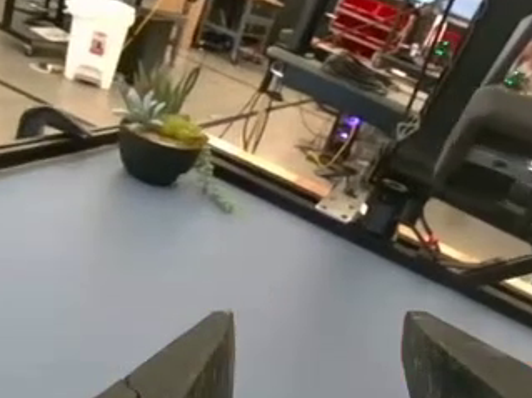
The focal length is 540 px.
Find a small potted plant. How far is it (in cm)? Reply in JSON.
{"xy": [164, 149], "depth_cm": 61.4}
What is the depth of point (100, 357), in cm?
36.1
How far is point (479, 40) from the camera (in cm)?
56.9
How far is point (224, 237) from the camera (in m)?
0.59
